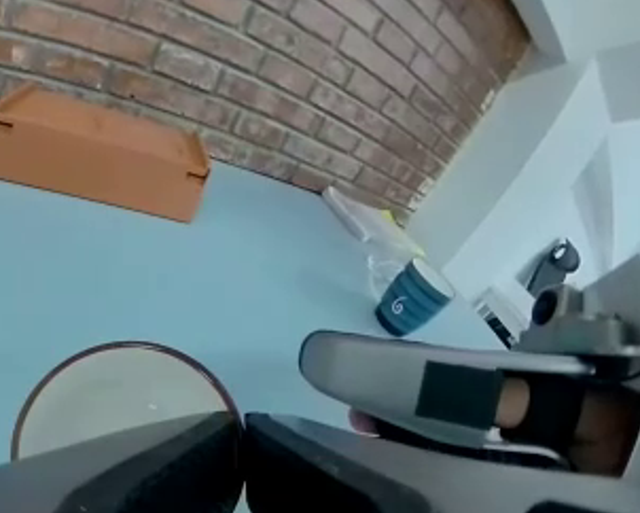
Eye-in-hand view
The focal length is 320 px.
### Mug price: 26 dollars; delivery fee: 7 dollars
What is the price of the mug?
The mug costs 26 dollars.

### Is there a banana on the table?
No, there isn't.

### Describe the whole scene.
A pale blue surface sits against a brick wall, with a long orange-brown box, a blue cup and some clear plastic packaging on it. A round, light-coloured dish with a dark rim is partly hidden behind dark gripper jaws at the bottom. On the right, a hand is partly visible behind a grey device, with white surfaces in the background.

### In this image, is the orange box at 94,153 over 50 cm away from the camera? Reply YES or NO.
NO

### what's the real distance the cup at 412,299 to the orange box at 94,153
Roughly is fine.
41 cm

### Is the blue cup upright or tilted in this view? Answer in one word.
Tilted

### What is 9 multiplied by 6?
It's 54.

